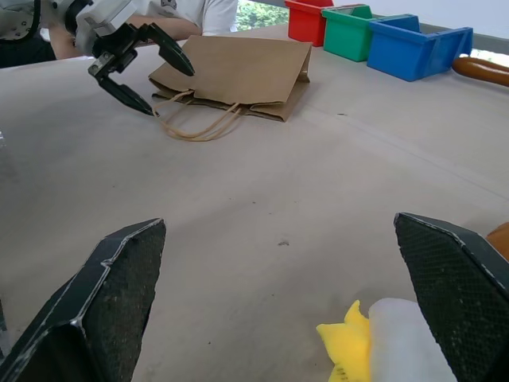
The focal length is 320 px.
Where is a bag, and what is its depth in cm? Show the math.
Location: (257, 77)
Opposite edges: (157, 87), (303, 91)
Span in the image = sqrt((303 - 157)^2 + (91 - 87)^2) = 146 px
Physical span ≈ 20.6 cm
Depth = focal length * physical span / span in the image = 320 * 20.6 / 146 = 45.2 cm
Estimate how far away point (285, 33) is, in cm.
73.1
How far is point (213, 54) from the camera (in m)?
0.47
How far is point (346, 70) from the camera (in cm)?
54.4
